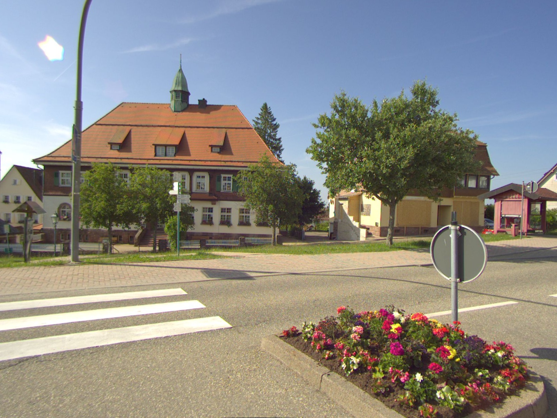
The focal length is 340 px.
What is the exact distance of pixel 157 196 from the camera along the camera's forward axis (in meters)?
29.2

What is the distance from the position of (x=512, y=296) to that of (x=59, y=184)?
43.0 metres

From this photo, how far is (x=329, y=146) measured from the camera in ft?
46.9

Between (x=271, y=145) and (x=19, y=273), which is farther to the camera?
(x=271, y=145)

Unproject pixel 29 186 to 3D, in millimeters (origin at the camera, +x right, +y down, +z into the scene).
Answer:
(-42315, -3623, 55927)

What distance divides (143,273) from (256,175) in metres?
23.1

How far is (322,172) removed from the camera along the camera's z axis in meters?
14.8

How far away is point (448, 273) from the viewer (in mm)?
3767

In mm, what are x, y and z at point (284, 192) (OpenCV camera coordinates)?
(482, -1452, 31430)

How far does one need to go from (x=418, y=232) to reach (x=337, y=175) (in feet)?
95.8

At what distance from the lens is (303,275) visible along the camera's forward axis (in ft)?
27.3

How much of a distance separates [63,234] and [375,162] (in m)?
38.1

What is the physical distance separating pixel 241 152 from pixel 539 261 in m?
31.7

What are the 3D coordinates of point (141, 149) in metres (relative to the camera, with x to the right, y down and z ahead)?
(-16.08, -6.61, 39.27)

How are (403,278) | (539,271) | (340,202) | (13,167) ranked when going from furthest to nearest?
(13,167)
(340,202)
(539,271)
(403,278)

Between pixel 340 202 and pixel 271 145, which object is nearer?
pixel 340 202

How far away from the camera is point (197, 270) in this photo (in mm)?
8215

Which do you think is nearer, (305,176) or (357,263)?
(357,263)

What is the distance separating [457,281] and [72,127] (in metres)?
8.34

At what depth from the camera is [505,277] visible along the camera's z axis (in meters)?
8.87

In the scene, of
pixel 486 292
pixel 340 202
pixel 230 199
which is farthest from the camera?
pixel 340 202

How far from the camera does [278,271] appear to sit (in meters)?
8.56

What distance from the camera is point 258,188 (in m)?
30.0
